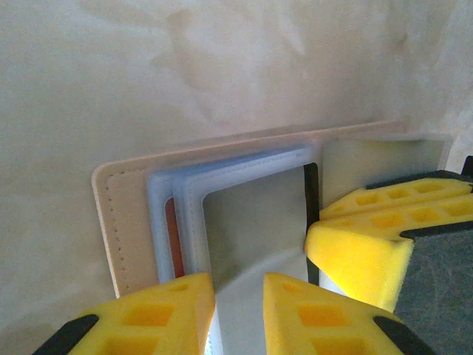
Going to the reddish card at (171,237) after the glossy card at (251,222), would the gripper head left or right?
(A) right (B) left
(B) left
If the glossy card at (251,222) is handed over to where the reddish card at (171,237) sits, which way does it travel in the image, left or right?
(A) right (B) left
(B) left
